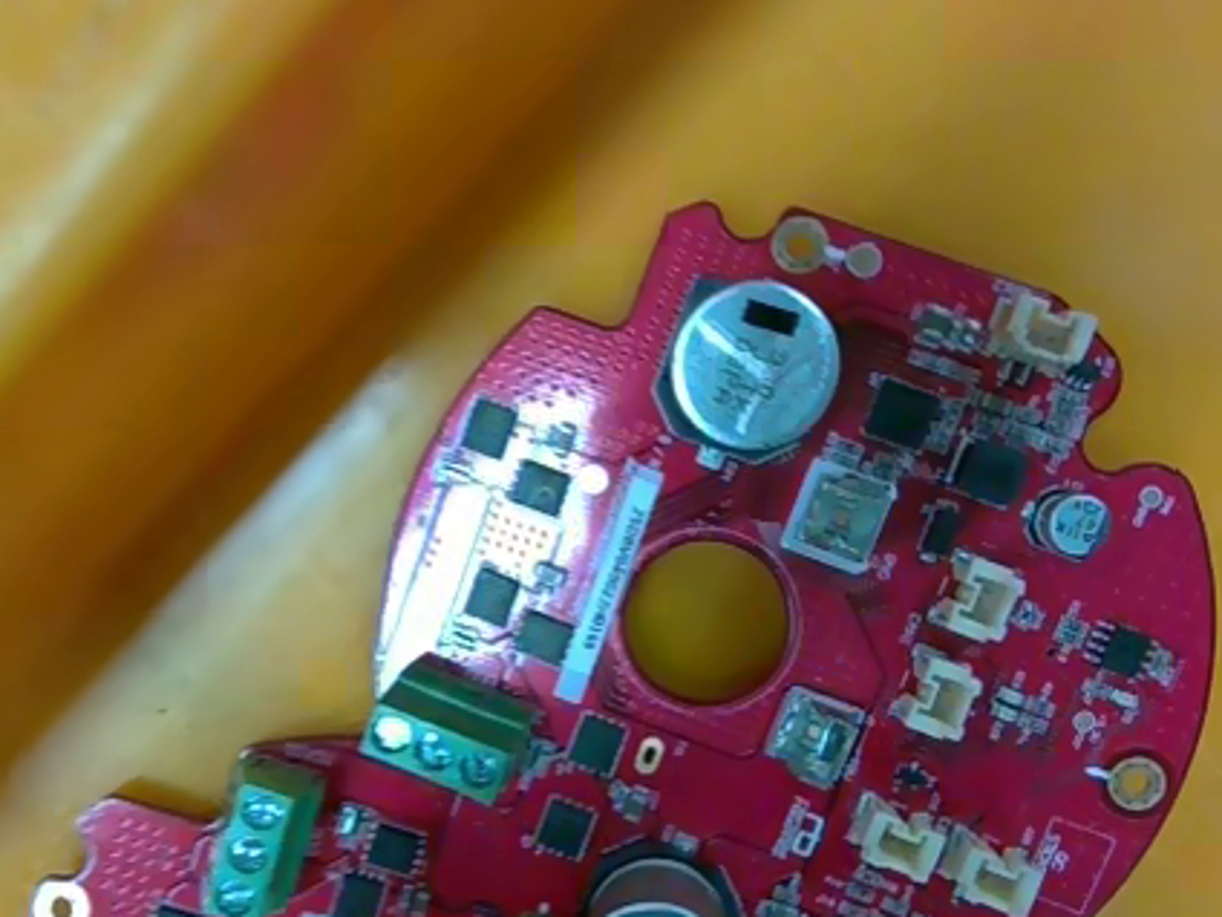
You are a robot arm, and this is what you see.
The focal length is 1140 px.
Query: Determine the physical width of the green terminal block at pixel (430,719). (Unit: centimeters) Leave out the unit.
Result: 1.7
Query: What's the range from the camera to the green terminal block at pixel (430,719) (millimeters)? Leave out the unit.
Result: 122
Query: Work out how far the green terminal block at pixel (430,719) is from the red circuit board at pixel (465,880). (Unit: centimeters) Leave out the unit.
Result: 2.6
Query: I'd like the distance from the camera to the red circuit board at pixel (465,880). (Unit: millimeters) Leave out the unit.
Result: 137
